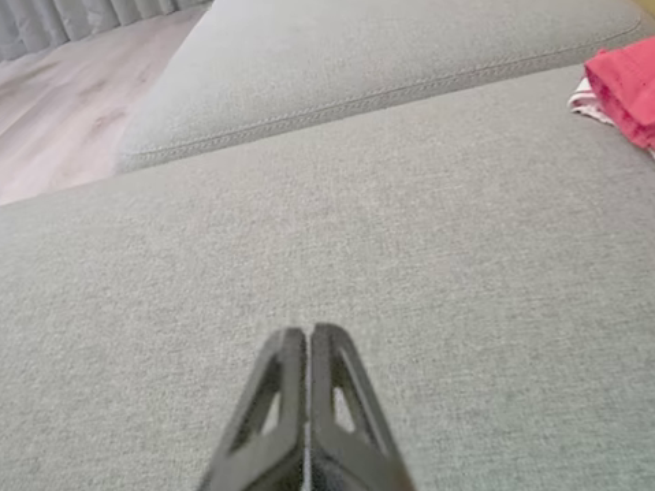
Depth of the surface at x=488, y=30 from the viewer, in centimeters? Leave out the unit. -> 63.9
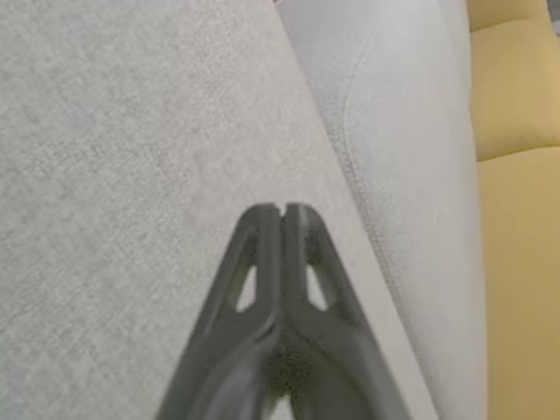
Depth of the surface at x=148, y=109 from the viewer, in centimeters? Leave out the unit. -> 23.5
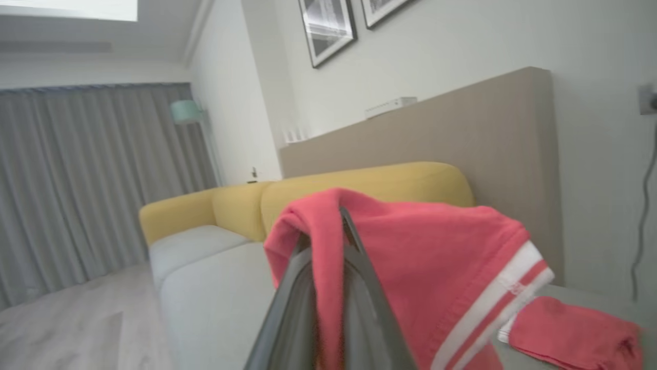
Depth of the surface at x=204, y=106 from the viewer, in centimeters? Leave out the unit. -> 299.9
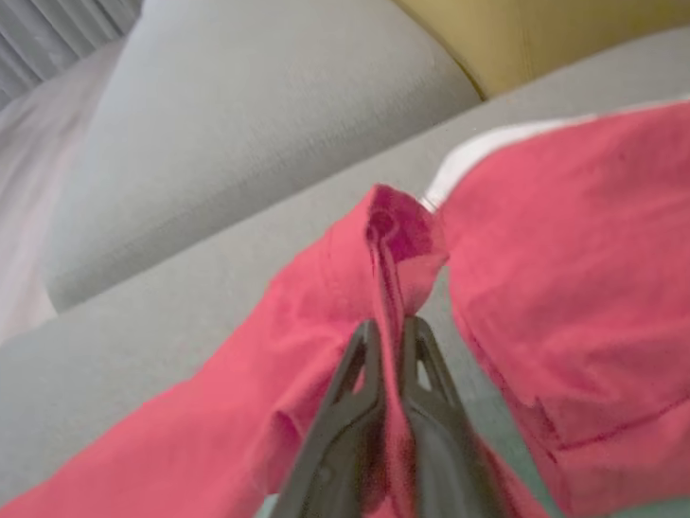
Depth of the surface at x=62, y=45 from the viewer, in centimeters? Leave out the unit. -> 327.5
